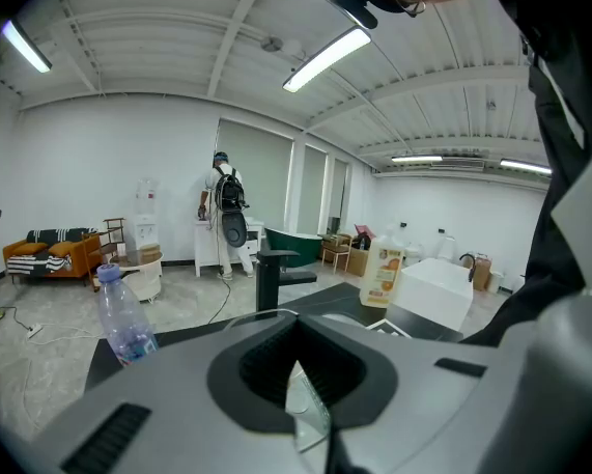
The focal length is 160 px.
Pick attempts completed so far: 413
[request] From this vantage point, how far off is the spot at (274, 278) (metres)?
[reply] 0.34 meters
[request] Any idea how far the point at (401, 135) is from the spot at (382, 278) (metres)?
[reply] 3.65 meters
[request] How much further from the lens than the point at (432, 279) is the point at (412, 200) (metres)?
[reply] 2.76 meters
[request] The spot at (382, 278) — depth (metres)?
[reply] 0.44 meters
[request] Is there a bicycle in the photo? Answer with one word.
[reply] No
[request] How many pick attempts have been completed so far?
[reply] 413 pick attempts have been completed so far.
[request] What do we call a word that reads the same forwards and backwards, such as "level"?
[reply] A word that reads the same in both directions is called a palindrome.
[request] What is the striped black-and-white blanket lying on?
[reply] The striped blanket is lying on the sofa.
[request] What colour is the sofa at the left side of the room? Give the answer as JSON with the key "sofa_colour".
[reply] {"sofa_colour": "orange"}
